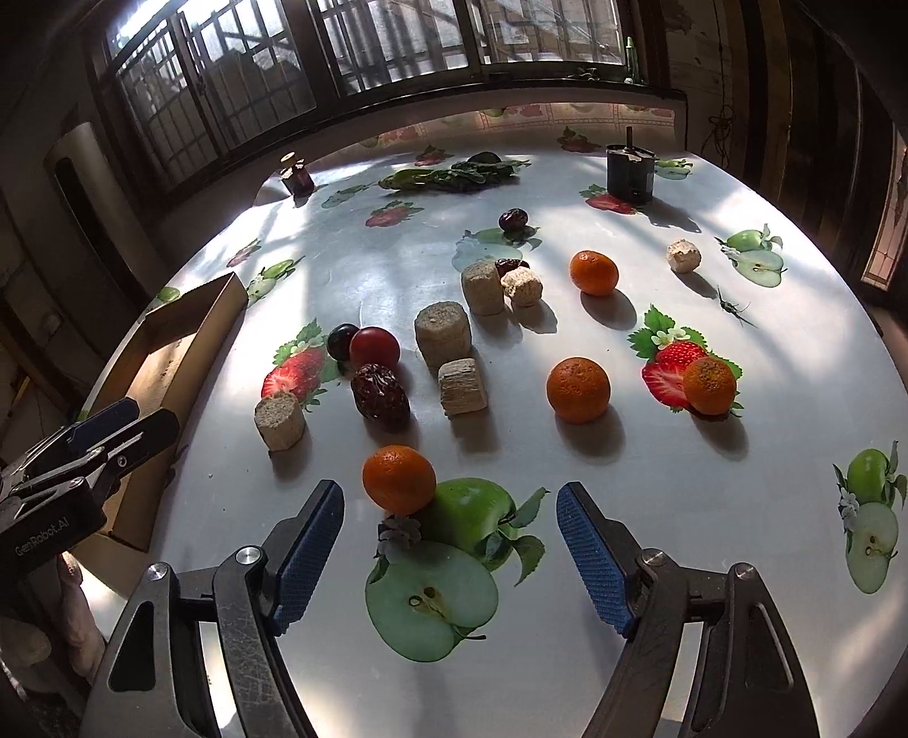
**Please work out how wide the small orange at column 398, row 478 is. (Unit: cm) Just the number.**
3.3

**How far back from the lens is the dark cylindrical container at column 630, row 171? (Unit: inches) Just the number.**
11.3

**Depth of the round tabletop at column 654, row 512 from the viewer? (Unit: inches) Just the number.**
5.3

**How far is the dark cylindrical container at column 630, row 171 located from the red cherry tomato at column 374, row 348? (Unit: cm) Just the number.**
33.6

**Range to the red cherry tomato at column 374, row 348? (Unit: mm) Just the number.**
205

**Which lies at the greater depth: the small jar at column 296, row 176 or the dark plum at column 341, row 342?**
small jar

